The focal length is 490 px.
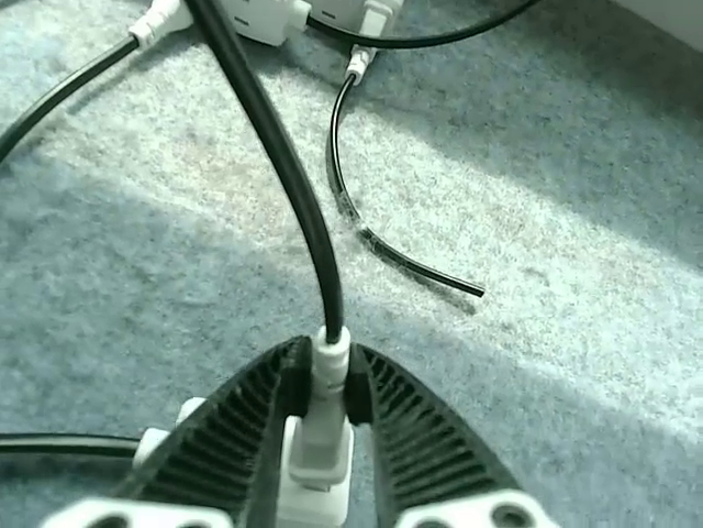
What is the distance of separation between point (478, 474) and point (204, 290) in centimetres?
13.5

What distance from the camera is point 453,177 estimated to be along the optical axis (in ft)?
0.794

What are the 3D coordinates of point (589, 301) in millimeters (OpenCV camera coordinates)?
(107, 18, 237)

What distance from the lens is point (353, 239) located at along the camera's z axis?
21.4cm

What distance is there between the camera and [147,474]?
0.268 feet

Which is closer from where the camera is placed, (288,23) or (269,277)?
(269,277)

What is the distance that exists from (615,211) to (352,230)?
0.149m

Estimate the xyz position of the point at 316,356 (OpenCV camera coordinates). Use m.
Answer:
(-0.011, 0.022, 0.117)

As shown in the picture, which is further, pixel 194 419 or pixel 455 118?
pixel 455 118

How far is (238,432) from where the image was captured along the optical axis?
9.4 cm

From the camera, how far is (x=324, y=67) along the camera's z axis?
250mm

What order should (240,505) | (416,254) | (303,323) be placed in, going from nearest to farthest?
(240,505) < (303,323) < (416,254)

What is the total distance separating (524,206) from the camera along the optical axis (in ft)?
0.814

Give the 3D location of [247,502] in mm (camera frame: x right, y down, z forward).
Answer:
(-19, 38, 80)

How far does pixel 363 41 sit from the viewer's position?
247 millimetres

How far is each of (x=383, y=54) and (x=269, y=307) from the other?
0.151 metres

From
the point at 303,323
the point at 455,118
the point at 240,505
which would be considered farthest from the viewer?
the point at 455,118

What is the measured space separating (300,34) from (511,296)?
167 mm

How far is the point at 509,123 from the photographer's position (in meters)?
0.268

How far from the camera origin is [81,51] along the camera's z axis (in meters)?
0.213

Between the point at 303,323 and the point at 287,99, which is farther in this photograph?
the point at 287,99

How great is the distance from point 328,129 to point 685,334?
0.664 feet

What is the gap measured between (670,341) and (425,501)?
0.700 ft
